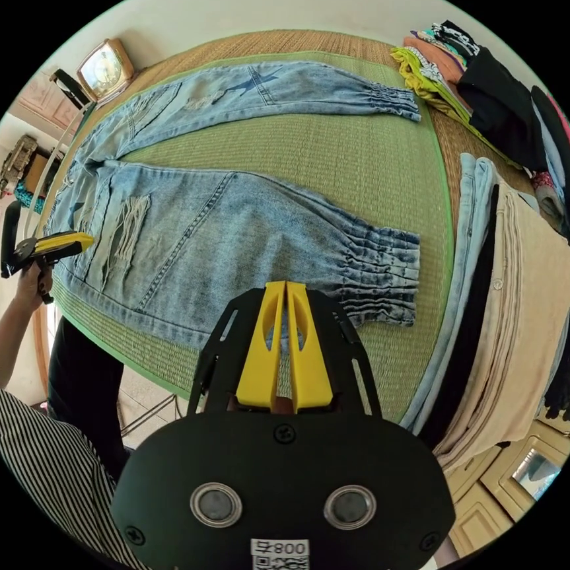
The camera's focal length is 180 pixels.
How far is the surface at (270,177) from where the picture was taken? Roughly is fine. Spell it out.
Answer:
Twenty centimetres.
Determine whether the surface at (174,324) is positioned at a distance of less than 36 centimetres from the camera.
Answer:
Yes.
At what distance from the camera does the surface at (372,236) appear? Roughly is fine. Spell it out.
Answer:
Nineteen centimetres.
